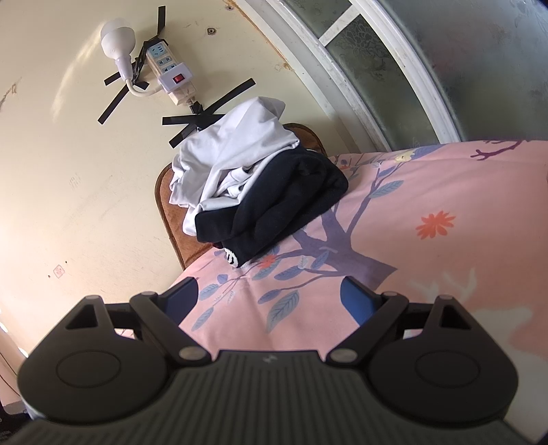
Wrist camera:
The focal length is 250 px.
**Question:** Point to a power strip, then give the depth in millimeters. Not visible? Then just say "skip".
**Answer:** (168, 72), 418 millimeters

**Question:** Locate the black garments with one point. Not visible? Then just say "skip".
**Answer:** (284, 202)

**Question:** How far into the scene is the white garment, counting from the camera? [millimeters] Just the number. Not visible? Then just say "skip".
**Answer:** 315

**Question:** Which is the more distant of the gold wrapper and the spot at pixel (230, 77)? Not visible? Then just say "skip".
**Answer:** skip

